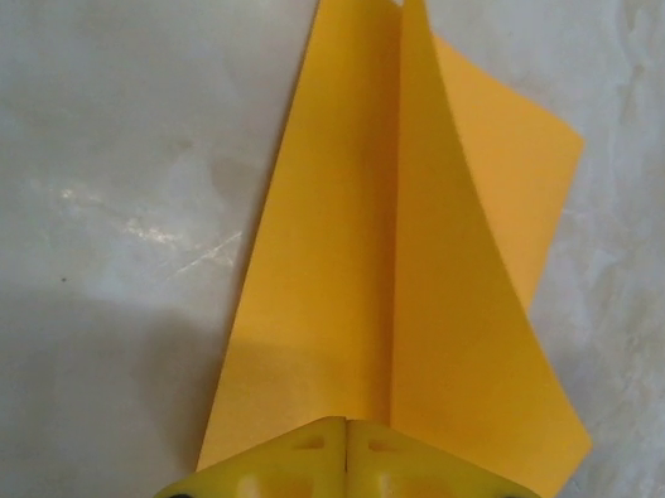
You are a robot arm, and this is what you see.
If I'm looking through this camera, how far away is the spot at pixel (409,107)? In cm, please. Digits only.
9.5
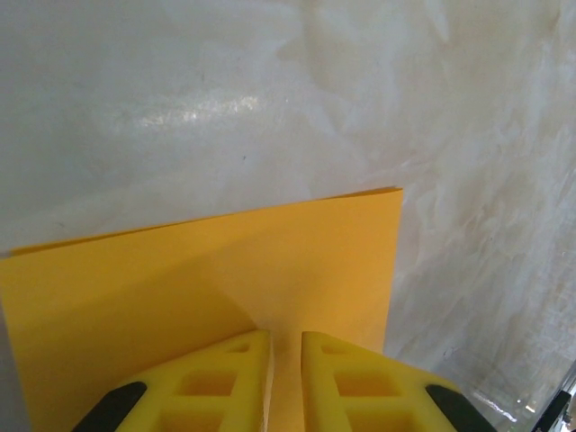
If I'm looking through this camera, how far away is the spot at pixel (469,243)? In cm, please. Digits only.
15.4
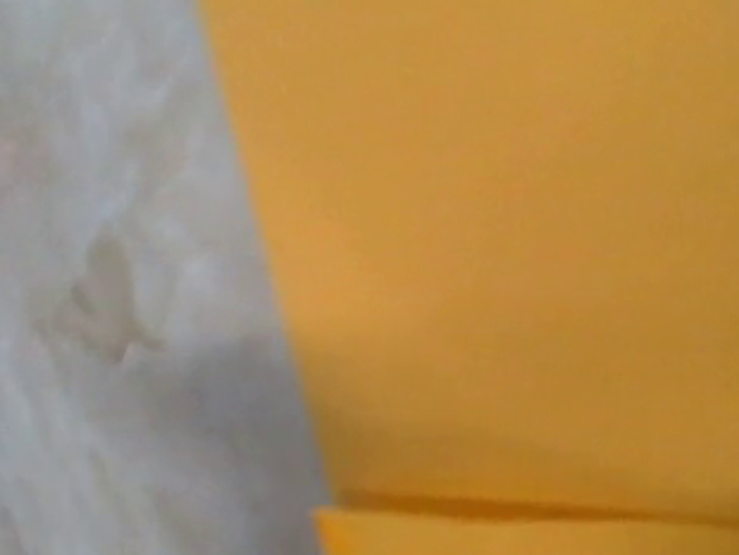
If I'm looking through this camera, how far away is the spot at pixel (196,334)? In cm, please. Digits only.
18.3
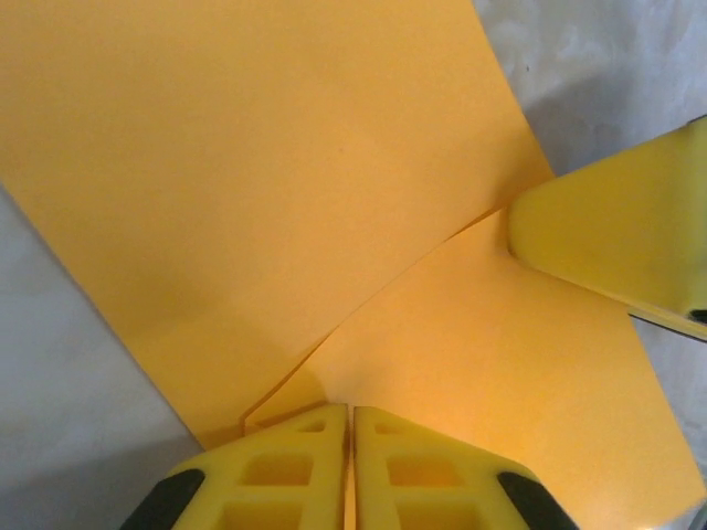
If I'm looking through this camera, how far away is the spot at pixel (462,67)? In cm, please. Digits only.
10.3
